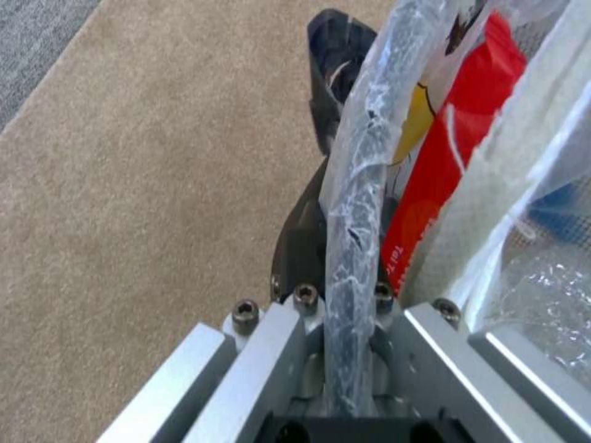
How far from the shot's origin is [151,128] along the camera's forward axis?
431 millimetres

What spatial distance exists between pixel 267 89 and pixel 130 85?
0.679ft

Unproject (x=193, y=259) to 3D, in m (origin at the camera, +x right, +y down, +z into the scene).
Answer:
(-0.131, 0.036, 0.389)

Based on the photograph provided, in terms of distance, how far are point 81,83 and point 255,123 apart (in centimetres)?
25.7

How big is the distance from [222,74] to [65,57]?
0.763 feet

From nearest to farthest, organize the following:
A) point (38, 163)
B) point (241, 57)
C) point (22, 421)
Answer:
point (22, 421) < point (38, 163) < point (241, 57)

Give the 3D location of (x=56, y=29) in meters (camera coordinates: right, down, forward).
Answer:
(-0.388, -0.238, 0.480)

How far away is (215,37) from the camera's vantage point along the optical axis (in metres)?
0.500

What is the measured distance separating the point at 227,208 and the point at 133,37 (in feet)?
0.890

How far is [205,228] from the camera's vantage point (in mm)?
403

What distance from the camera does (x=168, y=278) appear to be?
0.377 metres

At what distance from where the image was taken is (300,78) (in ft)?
1.662

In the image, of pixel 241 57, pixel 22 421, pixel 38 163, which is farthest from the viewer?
pixel 241 57

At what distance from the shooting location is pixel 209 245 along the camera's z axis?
1.304 ft

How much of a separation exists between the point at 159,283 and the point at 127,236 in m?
0.063

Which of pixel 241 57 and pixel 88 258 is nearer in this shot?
pixel 88 258

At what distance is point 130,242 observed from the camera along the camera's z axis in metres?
0.381

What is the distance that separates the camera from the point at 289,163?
0.456 m

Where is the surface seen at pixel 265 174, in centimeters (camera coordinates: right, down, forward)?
(-4.2, -5.4, 44.2)

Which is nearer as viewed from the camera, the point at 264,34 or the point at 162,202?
the point at 162,202

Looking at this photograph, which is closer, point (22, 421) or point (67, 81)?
point (22, 421)

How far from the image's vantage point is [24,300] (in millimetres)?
343

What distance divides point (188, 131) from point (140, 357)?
0.784 ft
